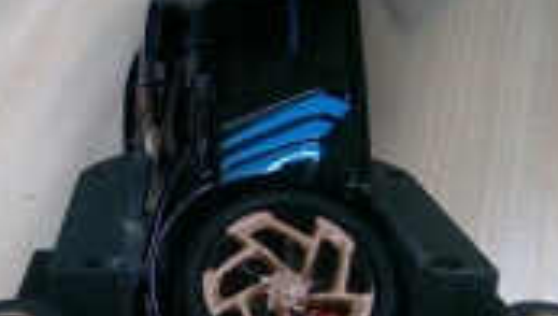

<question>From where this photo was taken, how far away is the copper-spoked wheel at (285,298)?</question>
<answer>2.8 inches.</answer>
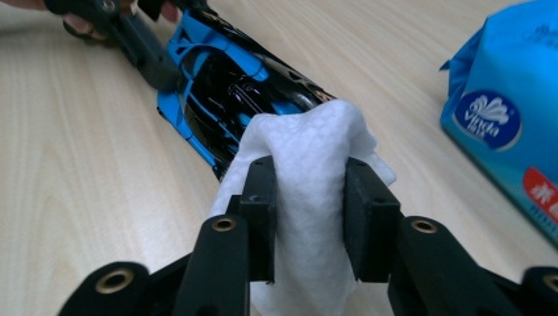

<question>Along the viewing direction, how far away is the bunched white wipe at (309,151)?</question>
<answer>3.3 inches.</answer>
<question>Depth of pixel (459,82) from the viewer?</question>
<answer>6.6 inches.</answer>
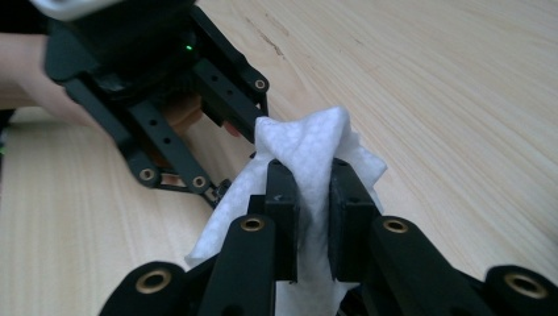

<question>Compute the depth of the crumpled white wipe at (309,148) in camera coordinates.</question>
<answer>3.4 inches.</answer>
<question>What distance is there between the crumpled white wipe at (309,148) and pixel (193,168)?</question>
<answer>2.6 inches.</answer>
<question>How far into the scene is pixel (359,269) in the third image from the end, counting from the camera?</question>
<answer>2.9 inches.</answer>
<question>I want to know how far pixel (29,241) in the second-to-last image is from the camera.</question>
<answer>5.8 inches.</answer>
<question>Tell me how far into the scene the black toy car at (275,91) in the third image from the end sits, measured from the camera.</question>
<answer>3.3 inches.</answer>
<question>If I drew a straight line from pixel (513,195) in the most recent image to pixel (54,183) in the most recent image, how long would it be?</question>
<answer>13.1 inches.</answer>
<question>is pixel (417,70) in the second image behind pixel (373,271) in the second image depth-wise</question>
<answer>Yes.</answer>
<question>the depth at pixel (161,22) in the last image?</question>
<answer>4.8 inches.</answer>
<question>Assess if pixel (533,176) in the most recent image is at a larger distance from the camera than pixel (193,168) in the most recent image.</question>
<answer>Yes.</answer>
